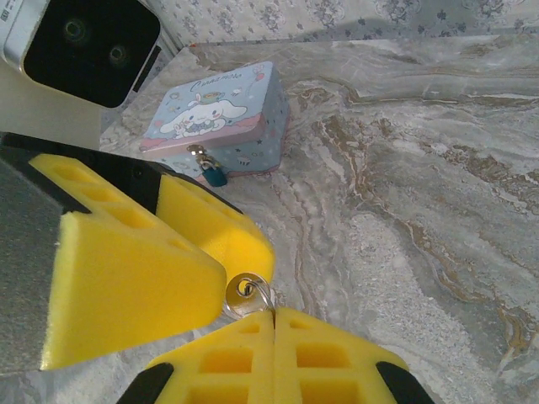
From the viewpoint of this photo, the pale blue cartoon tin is 38.9 cm away.
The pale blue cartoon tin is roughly 20.1 cm across.
